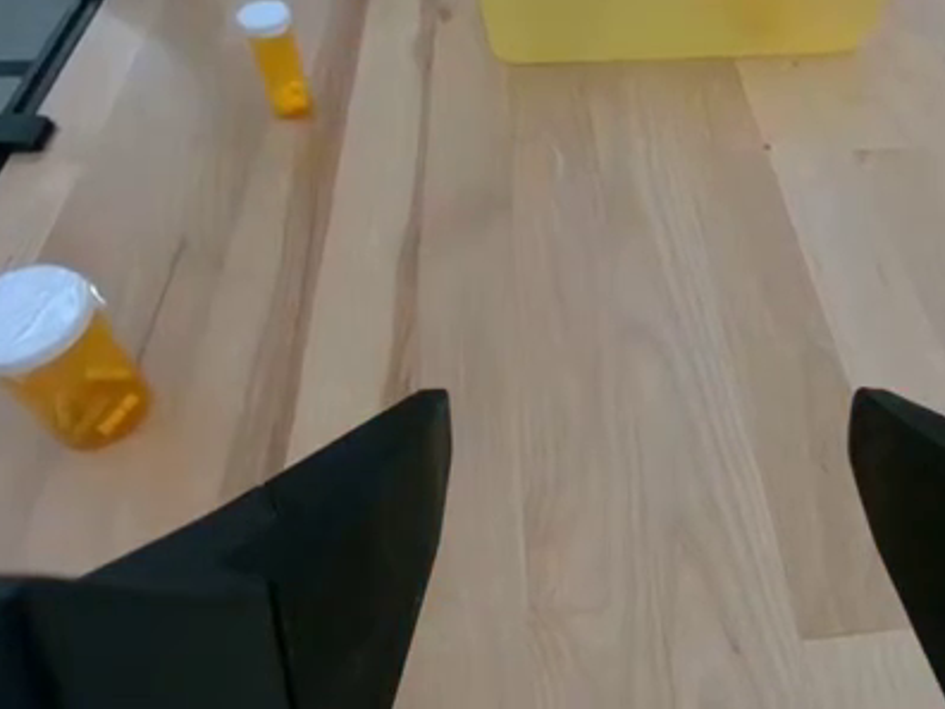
required lateral move for the bottle @ (266, 22): left
Euclidean distance to the round white cap @ (22, 318) from fingertips (cm): 26
end effector to the bottle @ (266, 22) axial (cm): 33
